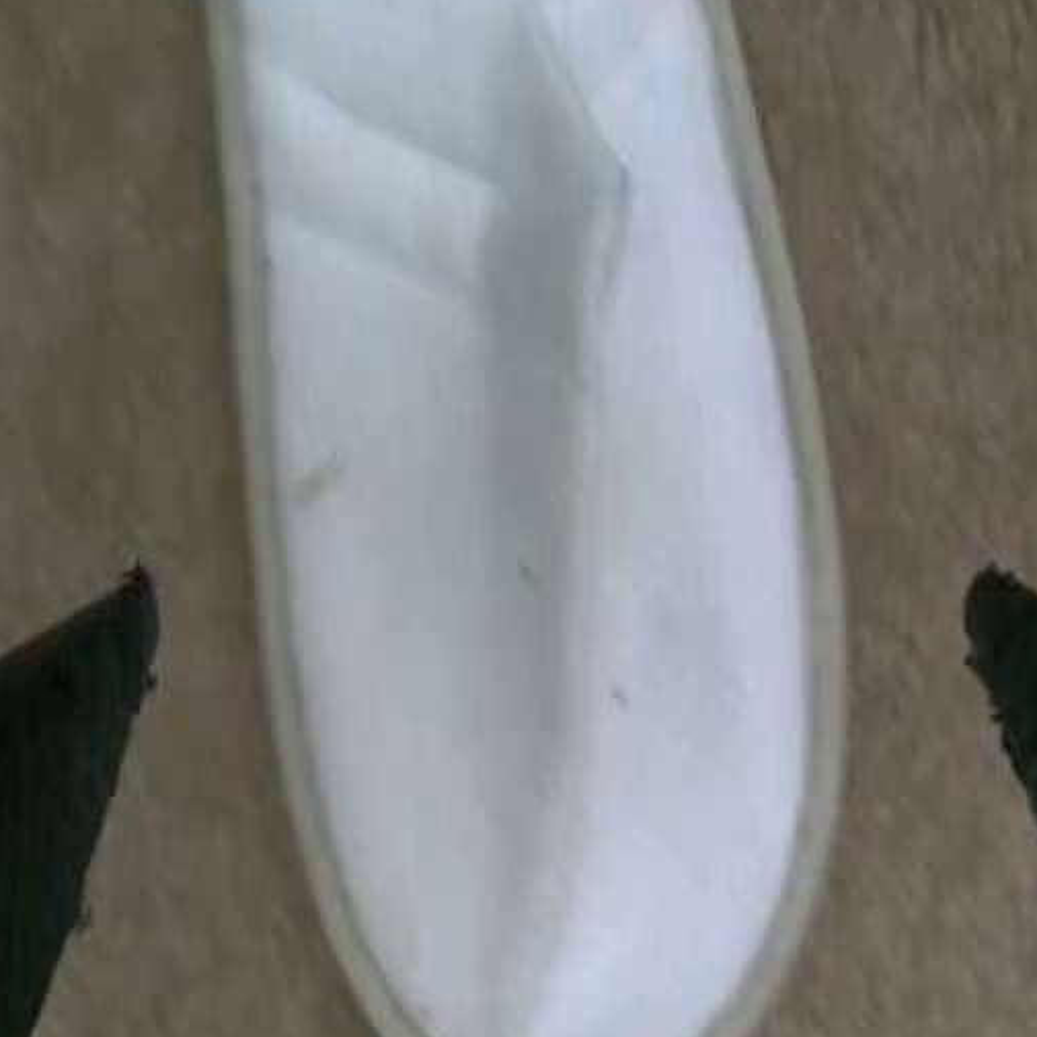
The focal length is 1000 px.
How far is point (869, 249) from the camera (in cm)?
19.4
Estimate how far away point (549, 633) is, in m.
0.203
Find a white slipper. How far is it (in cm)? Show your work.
Location: (549, 551)
Endpoints: (254, 523), (826, 467)
Size in pixels = √((826 - 254)² + (523 - 467)²) = 575 px
Real size ≈ 11.5 cm
Distance from the camera = focal length × real size / size in pixels = 1000 × 11.5 / 575 = 20.0 cm
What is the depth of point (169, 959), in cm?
21.3
